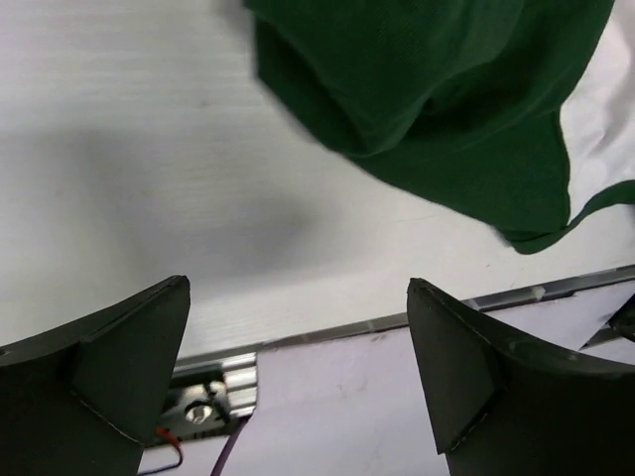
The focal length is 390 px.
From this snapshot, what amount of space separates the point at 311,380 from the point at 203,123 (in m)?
0.231

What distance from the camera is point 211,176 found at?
182 mm

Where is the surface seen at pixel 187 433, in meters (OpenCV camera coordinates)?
(-0.101, 0.157, 0.317)

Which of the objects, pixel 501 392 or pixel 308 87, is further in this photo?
pixel 308 87

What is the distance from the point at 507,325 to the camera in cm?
9.2

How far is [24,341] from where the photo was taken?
85mm

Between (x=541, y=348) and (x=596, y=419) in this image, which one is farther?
(x=541, y=348)

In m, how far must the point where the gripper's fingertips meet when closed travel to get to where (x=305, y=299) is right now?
0.112

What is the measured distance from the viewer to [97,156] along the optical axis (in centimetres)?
16.1

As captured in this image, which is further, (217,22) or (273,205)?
(273,205)

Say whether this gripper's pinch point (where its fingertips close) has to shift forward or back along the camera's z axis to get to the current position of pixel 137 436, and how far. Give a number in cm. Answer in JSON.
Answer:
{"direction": "back", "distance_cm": 4.2}

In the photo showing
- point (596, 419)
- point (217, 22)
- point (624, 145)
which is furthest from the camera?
point (624, 145)

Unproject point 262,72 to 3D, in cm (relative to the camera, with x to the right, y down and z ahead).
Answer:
(-1.9, -6.7, 15.3)

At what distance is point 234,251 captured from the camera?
8.49 inches

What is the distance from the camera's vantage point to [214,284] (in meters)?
0.228

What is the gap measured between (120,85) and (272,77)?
0.190 feet

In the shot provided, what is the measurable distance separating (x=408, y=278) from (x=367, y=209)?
7.8cm

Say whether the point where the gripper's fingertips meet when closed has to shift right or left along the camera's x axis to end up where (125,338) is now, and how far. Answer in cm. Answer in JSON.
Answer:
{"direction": "left", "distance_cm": 4.2}

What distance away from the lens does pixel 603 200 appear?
0.260 meters

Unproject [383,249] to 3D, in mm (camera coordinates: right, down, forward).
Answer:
(47, 5, 249)

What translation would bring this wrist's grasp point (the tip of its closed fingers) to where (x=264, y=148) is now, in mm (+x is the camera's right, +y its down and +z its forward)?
(-16, -60, 31)

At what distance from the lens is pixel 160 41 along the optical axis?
14.1cm

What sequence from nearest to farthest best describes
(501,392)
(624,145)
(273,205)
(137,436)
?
(501,392)
(137,436)
(273,205)
(624,145)

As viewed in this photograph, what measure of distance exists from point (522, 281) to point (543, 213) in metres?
0.103

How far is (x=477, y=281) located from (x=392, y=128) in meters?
0.205

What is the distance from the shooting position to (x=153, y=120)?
158 millimetres

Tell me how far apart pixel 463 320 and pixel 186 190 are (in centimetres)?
13.7
